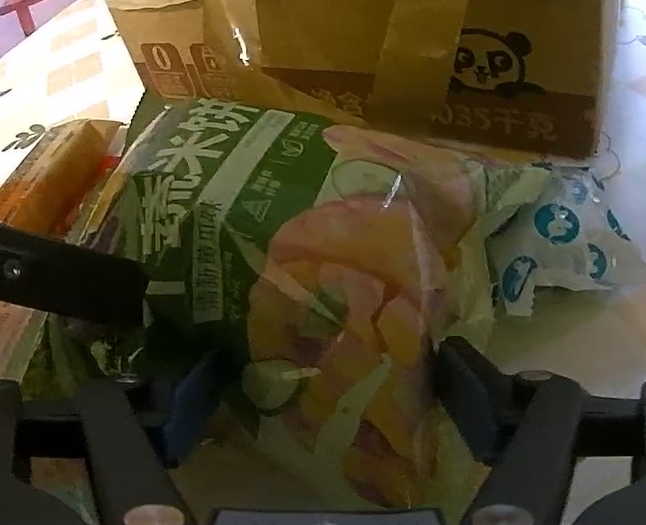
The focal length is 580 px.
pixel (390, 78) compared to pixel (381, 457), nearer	Pixel (381, 457)
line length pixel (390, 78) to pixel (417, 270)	0.121 metres
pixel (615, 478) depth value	0.149 metres
